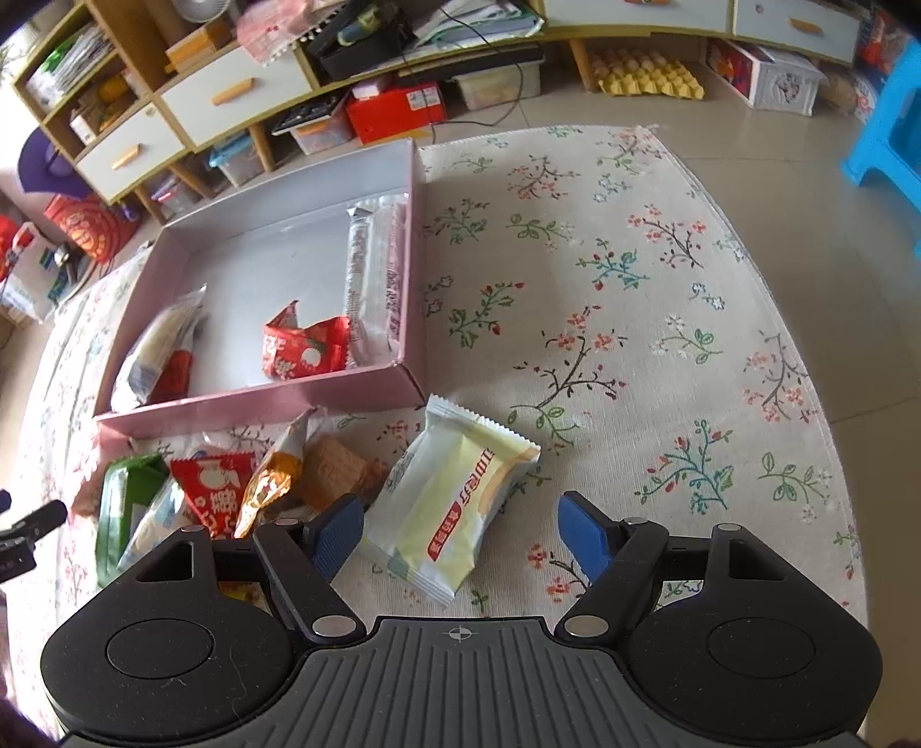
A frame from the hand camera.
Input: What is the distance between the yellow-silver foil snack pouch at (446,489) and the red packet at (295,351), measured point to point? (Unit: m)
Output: approx. 0.111 metres
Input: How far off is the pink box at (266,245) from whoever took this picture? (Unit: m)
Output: approx. 0.323 metres
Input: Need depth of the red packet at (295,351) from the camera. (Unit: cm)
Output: approx. 22.3 centimetres
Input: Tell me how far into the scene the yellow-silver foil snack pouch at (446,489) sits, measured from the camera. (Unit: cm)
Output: approx. 19.6 centimetres
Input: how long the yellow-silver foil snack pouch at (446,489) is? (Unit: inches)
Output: approx. 3.4 inches
